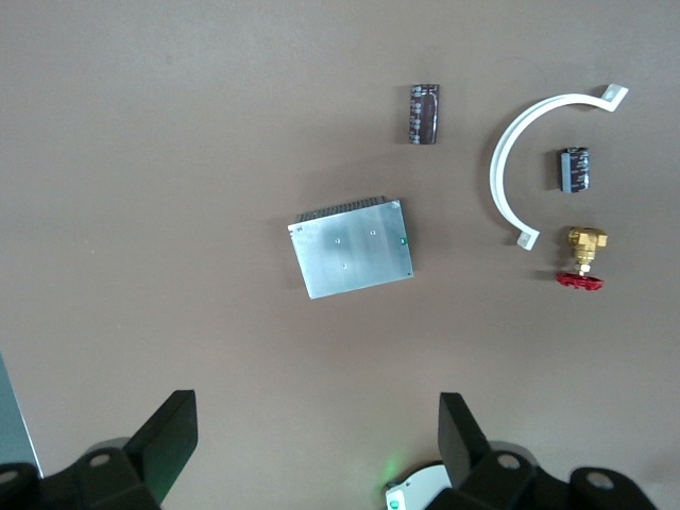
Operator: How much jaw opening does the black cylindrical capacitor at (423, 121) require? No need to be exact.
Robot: 0.03 metres
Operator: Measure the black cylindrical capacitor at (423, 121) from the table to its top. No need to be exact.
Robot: 0.02 metres
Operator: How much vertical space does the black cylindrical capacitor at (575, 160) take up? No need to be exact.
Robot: 0.03 metres
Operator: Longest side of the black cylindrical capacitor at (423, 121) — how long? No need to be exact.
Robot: 0.06 metres
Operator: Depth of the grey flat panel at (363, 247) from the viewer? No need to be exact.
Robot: 0.48 metres
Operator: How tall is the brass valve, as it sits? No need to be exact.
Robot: 0.03 metres
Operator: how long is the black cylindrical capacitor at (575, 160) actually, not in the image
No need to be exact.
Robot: 0.05 metres
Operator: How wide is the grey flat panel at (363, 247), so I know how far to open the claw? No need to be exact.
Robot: 0.13 metres
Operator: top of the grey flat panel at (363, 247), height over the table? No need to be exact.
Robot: 0.04 metres
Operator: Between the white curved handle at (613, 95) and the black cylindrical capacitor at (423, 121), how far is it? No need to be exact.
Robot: 0.21 metres
